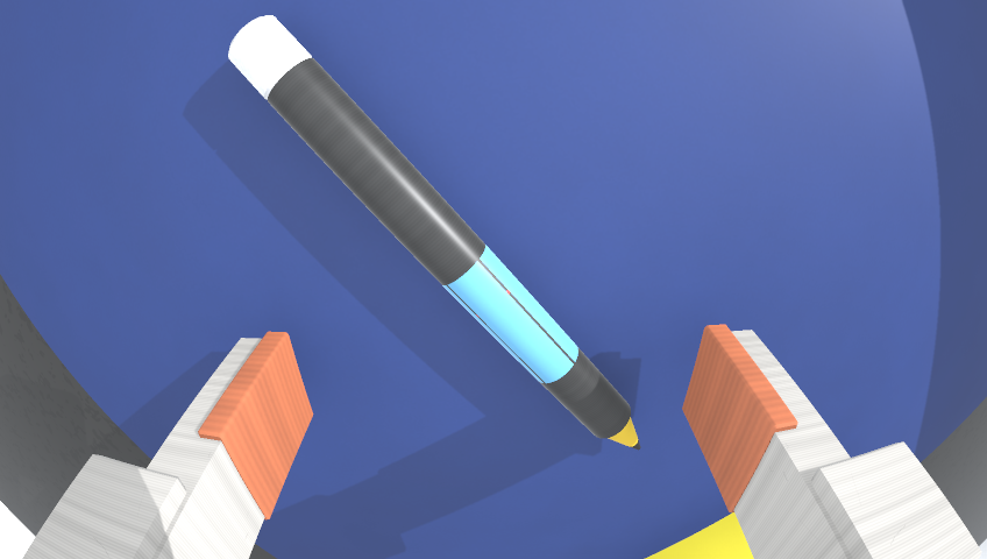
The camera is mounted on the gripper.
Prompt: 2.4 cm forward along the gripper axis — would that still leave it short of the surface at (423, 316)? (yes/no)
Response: no

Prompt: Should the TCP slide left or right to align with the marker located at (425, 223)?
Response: left

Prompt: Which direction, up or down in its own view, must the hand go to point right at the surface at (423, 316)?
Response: up

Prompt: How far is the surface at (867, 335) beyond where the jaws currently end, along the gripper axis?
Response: about 1.5 cm

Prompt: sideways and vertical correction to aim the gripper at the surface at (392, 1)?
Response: 2.1 cm left, then 8.2 cm up

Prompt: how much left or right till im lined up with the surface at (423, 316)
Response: 1.8 cm left

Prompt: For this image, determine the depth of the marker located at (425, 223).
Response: about 8.4 cm

